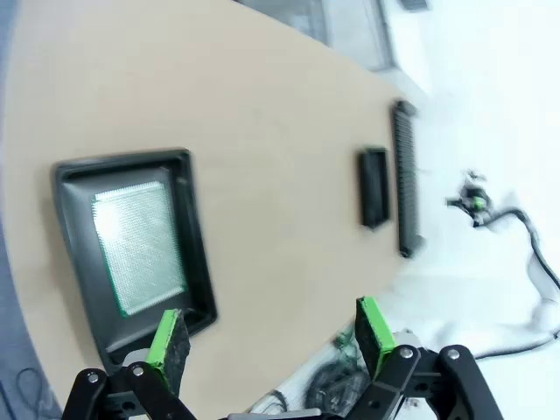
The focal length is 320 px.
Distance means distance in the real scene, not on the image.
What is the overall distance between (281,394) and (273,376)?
1.028 ft

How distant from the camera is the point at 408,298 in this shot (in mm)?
2118

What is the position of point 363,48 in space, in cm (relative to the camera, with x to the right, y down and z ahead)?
(66.0, -128.0, 214.7)

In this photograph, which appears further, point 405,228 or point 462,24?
point 462,24

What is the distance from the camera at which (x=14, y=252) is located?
7.45 inches

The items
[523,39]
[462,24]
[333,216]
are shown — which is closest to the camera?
[333,216]

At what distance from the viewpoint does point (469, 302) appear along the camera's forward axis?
1.82m

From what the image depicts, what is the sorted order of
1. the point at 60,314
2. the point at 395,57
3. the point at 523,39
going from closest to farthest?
1. the point at 60,314
2. the point at 395,57
3. the point at 523,39

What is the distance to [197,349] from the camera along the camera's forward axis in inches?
13.25

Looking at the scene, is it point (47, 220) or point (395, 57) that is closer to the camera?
point (47, 220)

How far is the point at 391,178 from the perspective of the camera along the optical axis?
845 millimetres

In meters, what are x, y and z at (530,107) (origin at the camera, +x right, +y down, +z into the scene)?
(1.529, -0.646, 1.383)

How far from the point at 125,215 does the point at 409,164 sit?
35.52 inches

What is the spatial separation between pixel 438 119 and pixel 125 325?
6.789 feet

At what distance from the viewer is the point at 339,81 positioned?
24.12 inches

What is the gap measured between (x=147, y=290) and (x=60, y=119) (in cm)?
18.4

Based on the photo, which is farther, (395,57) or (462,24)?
(462,24)

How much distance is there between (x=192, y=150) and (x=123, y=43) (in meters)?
0.14

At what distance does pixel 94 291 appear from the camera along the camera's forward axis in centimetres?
24.6

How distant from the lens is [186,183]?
30.3 centimetres

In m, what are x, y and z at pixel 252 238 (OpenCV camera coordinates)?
(-0.034, 0.032, 0.414)

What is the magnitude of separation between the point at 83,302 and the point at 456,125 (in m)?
2.10

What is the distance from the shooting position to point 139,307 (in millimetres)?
283
